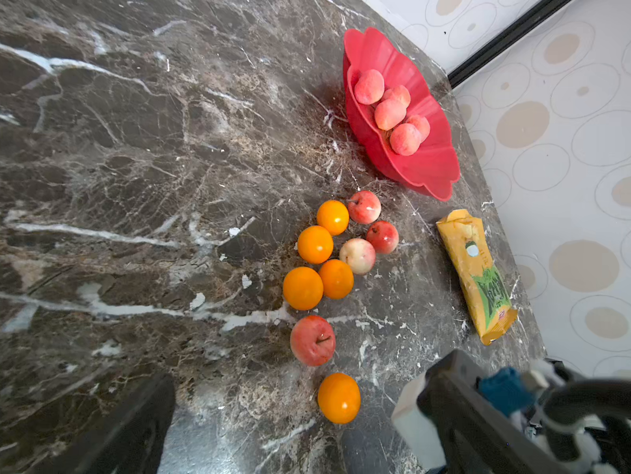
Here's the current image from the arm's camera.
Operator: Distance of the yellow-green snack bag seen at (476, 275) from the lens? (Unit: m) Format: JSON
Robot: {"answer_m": 0.423}
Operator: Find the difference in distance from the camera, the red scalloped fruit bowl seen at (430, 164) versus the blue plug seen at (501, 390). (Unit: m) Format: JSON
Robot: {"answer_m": 0.317}
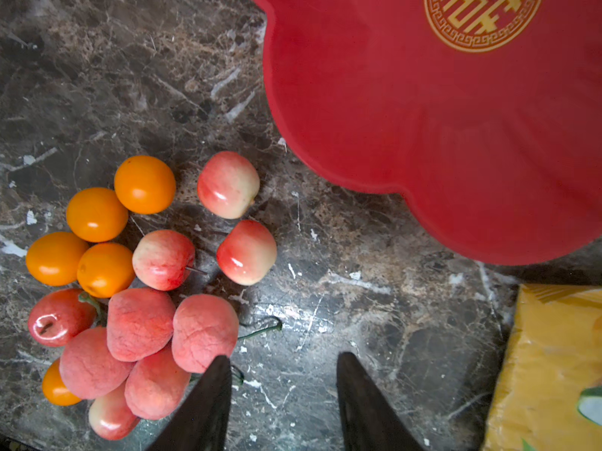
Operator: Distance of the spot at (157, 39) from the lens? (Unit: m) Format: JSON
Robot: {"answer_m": 0.152}
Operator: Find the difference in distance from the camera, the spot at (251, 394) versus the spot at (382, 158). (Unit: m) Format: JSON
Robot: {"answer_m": 0.063}
